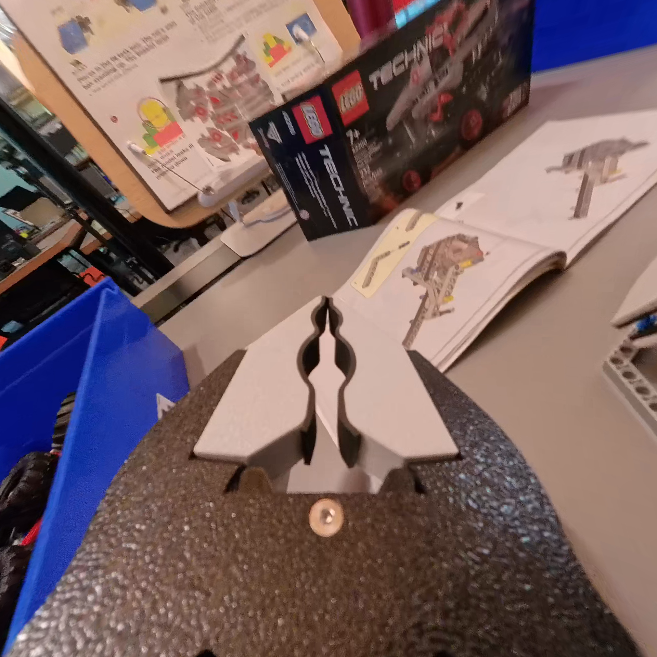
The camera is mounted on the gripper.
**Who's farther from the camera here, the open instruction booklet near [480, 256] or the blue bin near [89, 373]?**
The open instruction booklet

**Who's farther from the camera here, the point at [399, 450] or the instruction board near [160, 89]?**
The instruction board near [160, 89]

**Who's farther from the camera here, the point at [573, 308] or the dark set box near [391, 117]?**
The dark set box near [391, 117]

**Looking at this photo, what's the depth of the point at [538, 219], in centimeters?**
21.6 cm

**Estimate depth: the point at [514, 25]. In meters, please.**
0.285 m

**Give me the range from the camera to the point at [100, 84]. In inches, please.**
11.3 in

